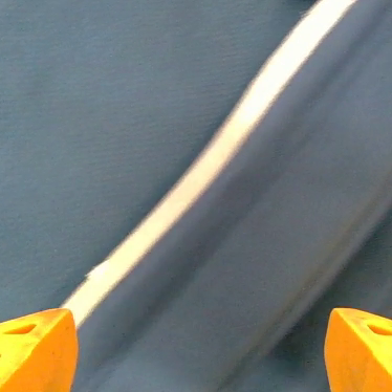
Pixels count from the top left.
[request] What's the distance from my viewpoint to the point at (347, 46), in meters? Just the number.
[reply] 0.145
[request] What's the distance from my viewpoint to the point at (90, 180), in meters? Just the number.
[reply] 0.145
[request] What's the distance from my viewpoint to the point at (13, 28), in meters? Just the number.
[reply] 0.147
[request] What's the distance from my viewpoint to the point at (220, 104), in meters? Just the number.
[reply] 0.150
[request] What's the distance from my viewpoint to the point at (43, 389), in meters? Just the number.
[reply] 0.080
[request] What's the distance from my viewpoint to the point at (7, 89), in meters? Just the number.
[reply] 0.146
